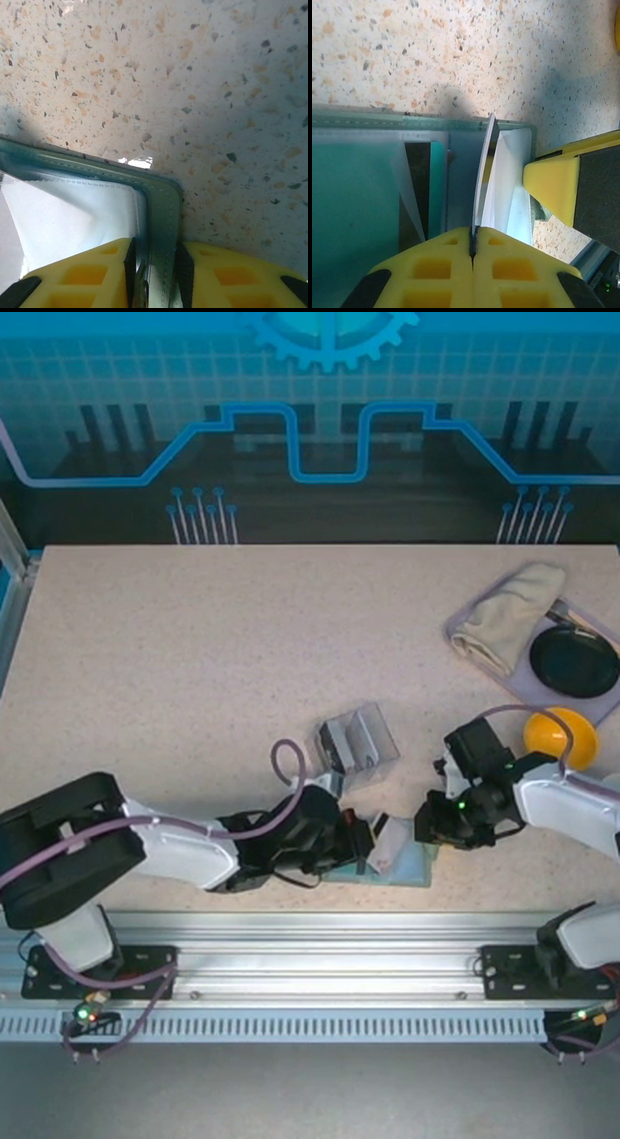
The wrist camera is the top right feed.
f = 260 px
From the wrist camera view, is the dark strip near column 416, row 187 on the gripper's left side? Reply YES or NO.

YES

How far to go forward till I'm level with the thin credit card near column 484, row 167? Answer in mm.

around 15 mm

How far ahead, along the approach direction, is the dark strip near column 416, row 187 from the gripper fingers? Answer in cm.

around 1.4 cm

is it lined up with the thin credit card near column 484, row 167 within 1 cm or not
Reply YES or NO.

NO

